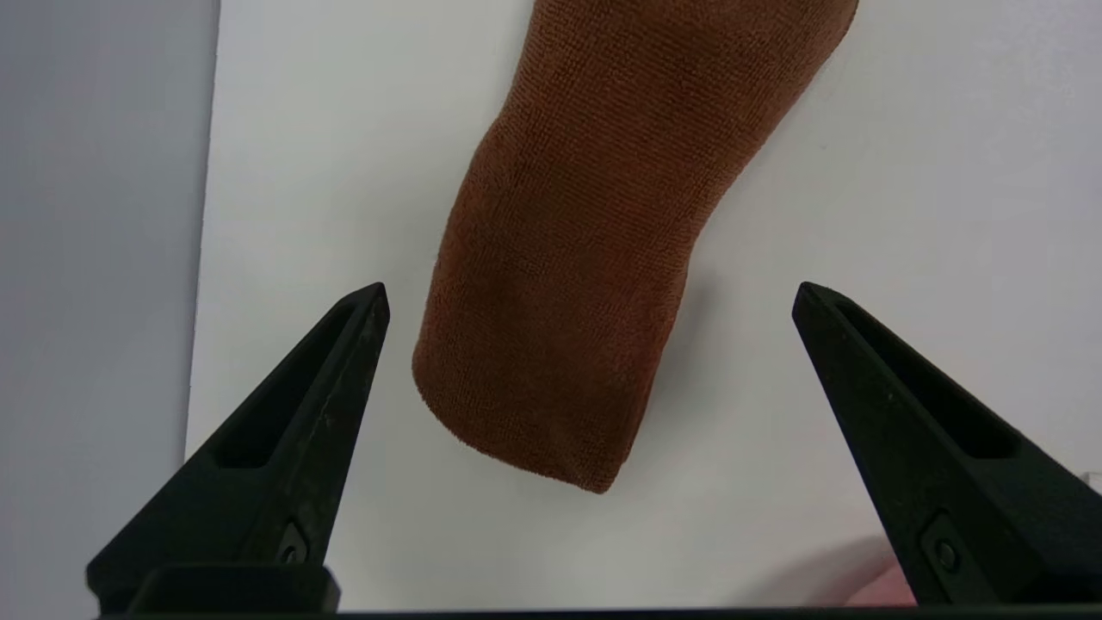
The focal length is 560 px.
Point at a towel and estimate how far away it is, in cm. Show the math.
Position in the image: (585, 257)
Opposite edges: (487, 132), (696, 240)
Span in pixels = √((696 - 487)² + (240 - 132)²) = 235 px
True span ≈ 6.0 cm
Depth = focal length × true span / span in pixels = 560 × 6.0 / 235 = 14.3 cm
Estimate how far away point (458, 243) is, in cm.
15.4
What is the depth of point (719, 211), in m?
0.177
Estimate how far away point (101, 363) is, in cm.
23.9
